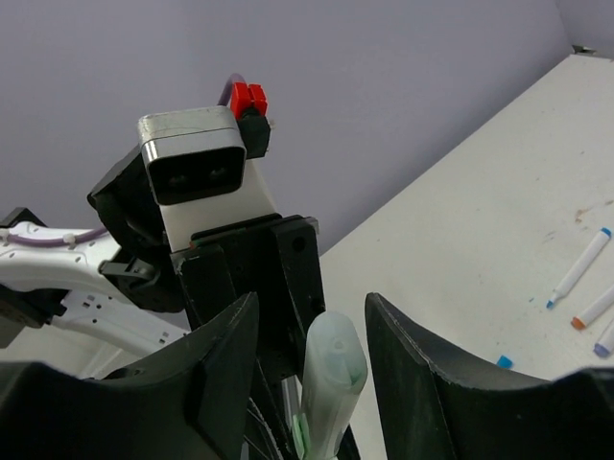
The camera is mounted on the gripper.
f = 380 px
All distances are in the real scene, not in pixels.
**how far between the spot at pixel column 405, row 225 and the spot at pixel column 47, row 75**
0.620 m

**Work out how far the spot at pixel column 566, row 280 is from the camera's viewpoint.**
0.411 m

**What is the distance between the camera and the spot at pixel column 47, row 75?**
0.566 m

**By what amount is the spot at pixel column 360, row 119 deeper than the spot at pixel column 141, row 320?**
0.230 m

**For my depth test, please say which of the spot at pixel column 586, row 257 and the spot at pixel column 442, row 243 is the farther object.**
The spot at pixel column 442, row 243

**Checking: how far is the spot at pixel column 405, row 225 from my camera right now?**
0.672 m

